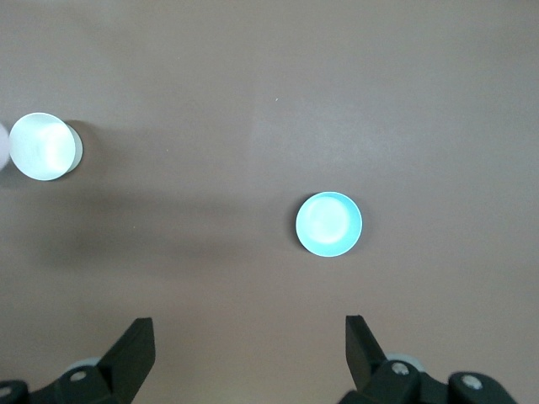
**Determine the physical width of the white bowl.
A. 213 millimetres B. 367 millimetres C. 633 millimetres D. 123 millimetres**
D

